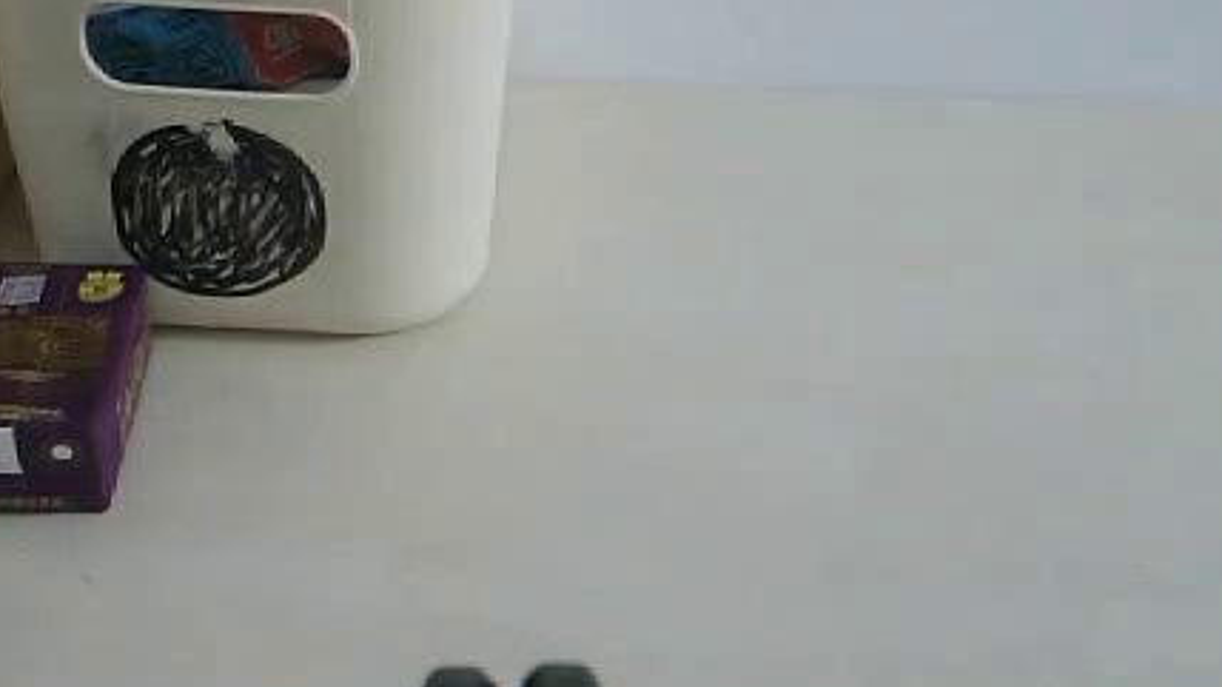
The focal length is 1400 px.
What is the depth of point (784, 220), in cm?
55.4
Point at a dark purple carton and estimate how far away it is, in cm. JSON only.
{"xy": [18, 431], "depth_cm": 38.2}
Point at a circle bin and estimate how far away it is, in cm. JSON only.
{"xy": [385, 155], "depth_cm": 43.1}
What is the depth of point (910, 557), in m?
0.395
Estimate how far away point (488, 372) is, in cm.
46.2
